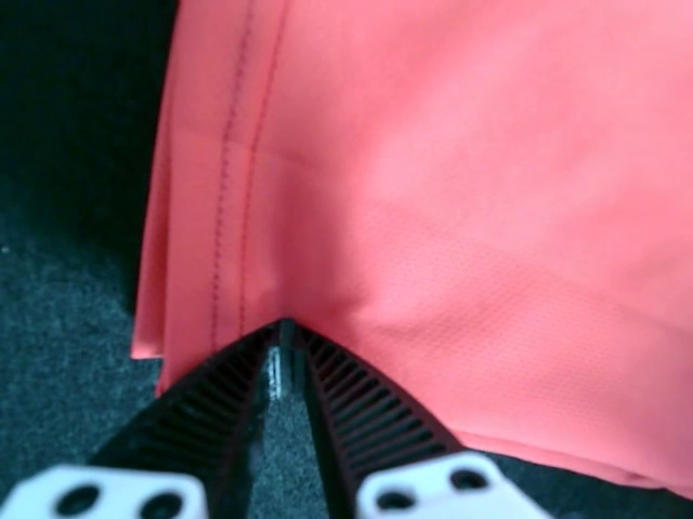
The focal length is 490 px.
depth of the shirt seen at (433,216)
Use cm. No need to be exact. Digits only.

13

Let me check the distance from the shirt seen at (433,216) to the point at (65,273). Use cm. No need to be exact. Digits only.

10

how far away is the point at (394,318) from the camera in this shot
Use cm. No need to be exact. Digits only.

13

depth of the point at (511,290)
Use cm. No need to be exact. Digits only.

14

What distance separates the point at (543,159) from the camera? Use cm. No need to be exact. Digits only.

13

